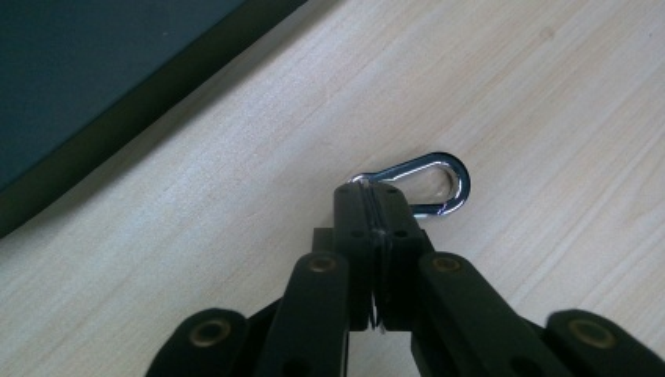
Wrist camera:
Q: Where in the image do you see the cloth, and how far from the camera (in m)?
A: No cloth visible.
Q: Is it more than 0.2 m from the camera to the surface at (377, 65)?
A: No.
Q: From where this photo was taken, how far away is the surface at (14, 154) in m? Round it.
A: 0.11 m.
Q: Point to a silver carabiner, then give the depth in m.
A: (463, 183), 0.13 m
